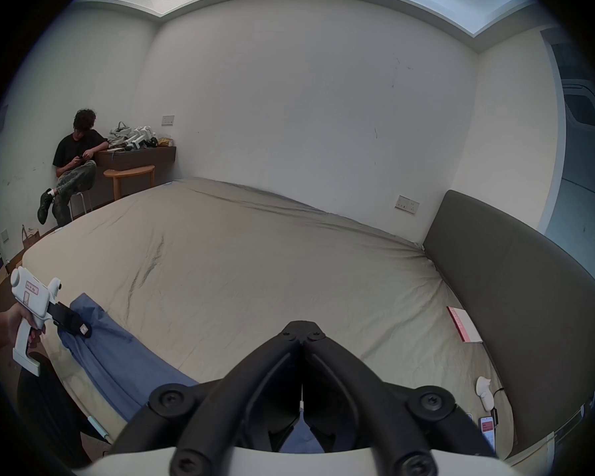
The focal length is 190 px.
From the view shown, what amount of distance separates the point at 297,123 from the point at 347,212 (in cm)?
73.9

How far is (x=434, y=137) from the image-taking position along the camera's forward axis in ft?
3.184

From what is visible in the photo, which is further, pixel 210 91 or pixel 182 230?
pixel 210 91

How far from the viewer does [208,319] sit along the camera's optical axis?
40.3cm

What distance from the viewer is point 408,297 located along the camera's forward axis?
2.168 ft

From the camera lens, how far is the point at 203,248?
0.644 m

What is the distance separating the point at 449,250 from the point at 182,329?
1.330 metres

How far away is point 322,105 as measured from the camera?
1073 millimetres

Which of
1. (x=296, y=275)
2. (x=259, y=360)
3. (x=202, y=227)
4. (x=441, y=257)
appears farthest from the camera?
(x=441, y=257)

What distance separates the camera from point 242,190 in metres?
1.340

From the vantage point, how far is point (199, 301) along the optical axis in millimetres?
442

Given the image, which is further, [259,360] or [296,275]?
[296,275]

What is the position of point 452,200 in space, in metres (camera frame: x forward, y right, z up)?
(0.978, 1.045, 0.266)

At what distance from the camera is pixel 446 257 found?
919 millimetres

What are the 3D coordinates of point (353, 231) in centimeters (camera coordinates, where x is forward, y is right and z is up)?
(114.3, 34.7, 4.0)

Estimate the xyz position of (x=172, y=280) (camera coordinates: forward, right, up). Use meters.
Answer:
(0.469, -0.369, -0.121)

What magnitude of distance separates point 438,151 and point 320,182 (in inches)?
36.29

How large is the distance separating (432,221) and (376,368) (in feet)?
4.113

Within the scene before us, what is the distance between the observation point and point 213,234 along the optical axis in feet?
2.442

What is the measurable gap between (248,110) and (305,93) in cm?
43.9

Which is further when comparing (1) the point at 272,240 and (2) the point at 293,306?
(1) the point at 272,240

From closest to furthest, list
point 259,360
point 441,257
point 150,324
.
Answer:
1. point 259,360
2. point 150,324
3. point 441,257

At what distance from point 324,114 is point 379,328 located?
4.161ft
